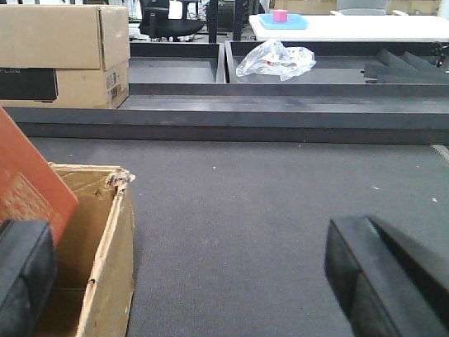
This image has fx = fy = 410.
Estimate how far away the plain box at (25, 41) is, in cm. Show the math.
True size ≈ 12.4 cm
Edge pixels: (25, 5), (25, 67)
Size in the image = 67 - 5 = 62 px
Distance = focal length × true size / size in the image = 410 × 12.4 / 62 = 82.0 cm
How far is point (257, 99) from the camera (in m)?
1.099
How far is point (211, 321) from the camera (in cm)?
48.4
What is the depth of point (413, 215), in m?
0.654
